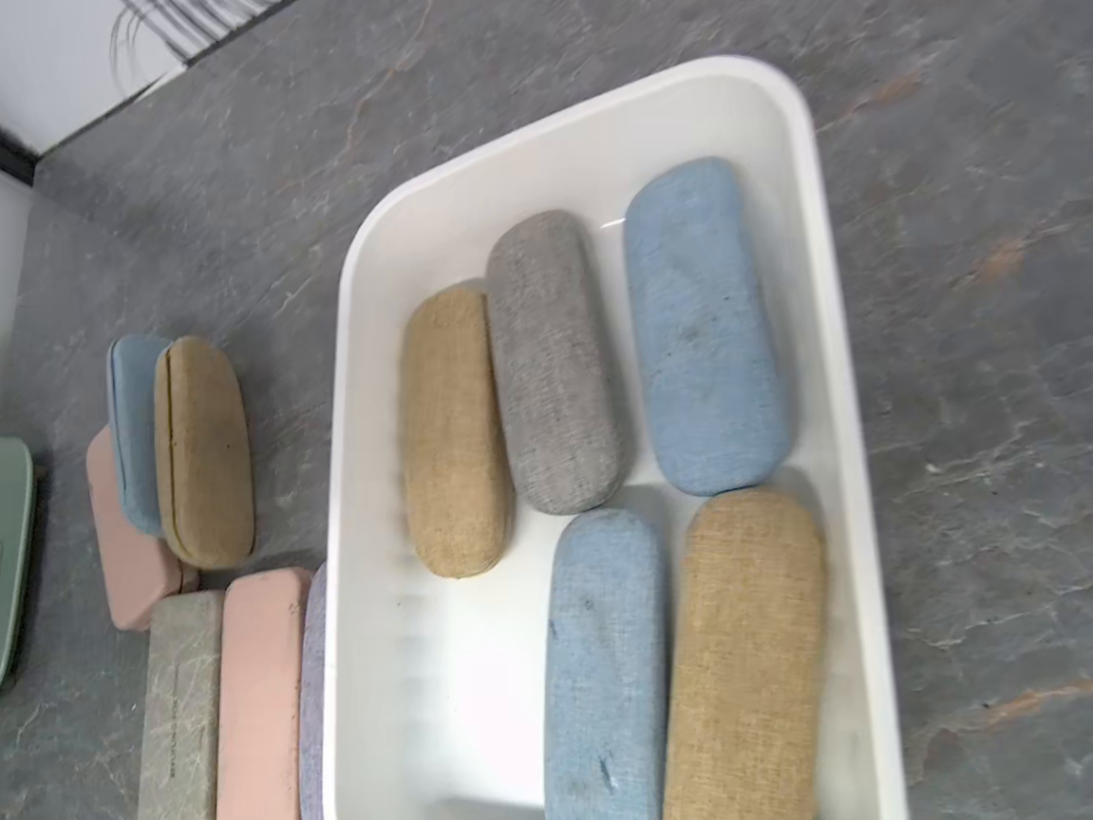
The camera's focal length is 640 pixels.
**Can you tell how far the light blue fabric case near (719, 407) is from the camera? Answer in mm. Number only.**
291

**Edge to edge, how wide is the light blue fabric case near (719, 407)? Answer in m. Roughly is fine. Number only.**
0.06

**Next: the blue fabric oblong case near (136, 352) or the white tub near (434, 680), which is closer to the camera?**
white tub

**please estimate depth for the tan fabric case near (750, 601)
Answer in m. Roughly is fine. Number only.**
0.27

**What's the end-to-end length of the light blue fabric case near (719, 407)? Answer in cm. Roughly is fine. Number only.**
15

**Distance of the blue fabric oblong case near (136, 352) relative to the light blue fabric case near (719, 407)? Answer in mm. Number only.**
435

